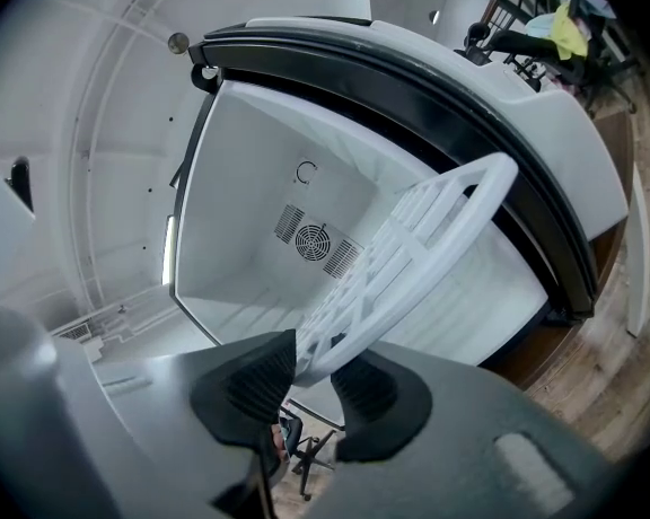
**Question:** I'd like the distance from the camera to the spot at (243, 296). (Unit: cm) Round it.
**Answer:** ~36cm

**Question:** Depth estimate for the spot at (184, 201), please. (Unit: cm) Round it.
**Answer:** ~18cm

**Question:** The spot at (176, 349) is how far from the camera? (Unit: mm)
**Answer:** ~2123mm

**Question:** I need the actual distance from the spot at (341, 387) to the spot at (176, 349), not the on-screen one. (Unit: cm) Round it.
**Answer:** ~353cm

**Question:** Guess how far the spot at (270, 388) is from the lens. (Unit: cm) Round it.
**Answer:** ~8cm

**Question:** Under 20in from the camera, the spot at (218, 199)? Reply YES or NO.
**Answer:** YES

